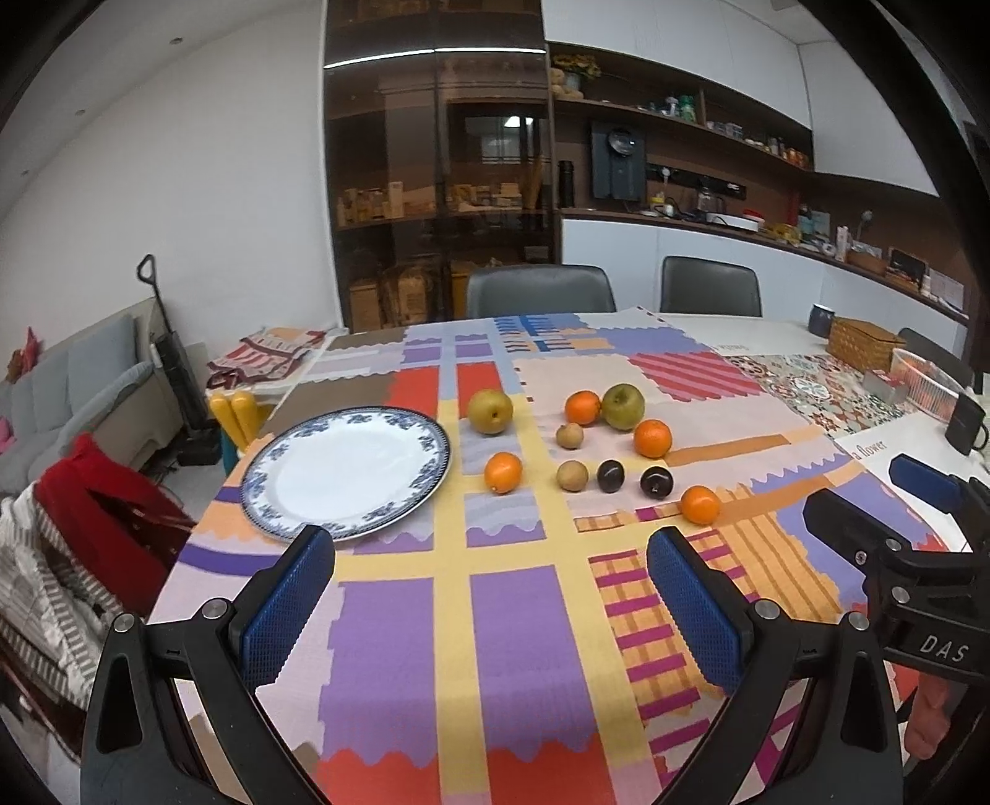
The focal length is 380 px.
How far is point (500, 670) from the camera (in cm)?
19.0
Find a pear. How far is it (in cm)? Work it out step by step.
Pixel: (490, 412)
Edge pixels: (466, 412), (513, 412)
Size in the image = 513 - 466 = 47 px
Physical size ≈ 4.9 cm
Distance = focal length * physical size / size in the image = 380 * 4.9 / 47 = 39.6 cm
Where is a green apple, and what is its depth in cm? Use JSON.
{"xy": [624, 405], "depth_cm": 38.5}
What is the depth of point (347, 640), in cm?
20.5
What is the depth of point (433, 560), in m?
0.27
